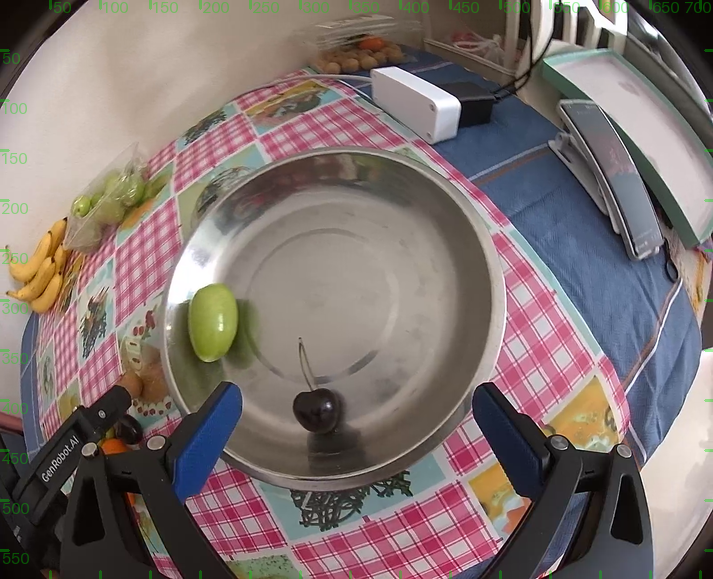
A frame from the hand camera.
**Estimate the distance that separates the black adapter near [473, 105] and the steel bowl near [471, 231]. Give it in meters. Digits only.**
0.169

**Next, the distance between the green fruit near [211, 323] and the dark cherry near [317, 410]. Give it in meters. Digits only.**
0.087

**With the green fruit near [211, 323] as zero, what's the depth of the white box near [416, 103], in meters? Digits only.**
0.038

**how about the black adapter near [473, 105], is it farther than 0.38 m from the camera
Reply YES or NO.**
NO

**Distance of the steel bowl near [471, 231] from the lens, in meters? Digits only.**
0.149

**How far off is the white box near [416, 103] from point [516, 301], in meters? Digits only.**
0.196

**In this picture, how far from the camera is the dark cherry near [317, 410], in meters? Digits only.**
0.145

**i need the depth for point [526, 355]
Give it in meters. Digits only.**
0.149

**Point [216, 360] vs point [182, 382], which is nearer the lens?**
point [182, 382]

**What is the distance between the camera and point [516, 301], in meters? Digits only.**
0.161

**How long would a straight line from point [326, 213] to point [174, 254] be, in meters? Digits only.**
0.166

